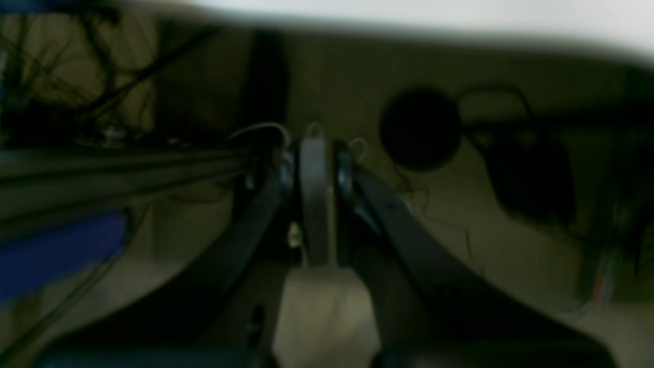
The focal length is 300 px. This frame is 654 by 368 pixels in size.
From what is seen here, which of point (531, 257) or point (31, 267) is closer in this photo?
point (31, 267)

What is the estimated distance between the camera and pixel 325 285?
783 mm

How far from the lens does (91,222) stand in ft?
0.844

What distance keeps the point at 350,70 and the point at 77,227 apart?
595 millimetres

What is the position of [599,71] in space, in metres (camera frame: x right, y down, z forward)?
(0.590, -0.242, 0.633)

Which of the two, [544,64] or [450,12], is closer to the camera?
[450,12]

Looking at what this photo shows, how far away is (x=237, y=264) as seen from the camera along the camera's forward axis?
6.4cm

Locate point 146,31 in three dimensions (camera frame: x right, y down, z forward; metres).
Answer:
(-0.435, -0.369, 0.714)

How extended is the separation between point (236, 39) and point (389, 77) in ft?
1.217

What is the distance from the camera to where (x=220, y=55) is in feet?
2.330

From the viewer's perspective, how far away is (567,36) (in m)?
0.119

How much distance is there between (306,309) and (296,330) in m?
0.070

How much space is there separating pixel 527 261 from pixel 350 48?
659 mm

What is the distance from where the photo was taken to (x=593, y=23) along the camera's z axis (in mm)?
117

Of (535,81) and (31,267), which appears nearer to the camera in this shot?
(31,267)

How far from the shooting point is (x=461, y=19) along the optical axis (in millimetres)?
120

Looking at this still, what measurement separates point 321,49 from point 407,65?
20.0 centimetres

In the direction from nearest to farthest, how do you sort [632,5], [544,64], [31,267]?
[632,5] < [31,267] < [544,64]

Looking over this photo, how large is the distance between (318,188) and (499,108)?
2.348ft

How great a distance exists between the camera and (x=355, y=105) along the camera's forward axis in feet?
2.291

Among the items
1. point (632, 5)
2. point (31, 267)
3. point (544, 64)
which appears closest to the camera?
point (632, 5)

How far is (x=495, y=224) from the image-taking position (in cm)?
70.6

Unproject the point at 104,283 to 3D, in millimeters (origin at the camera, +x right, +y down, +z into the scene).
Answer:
(-615, 276, 817)
